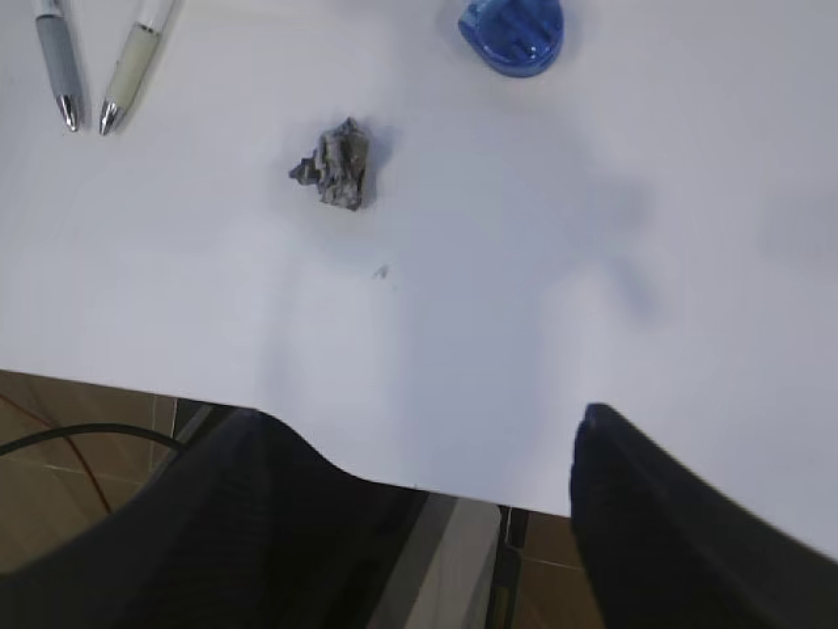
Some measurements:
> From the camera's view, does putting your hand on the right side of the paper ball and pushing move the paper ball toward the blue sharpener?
no
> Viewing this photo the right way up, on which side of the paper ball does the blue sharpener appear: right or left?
right
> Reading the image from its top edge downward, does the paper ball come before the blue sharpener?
no
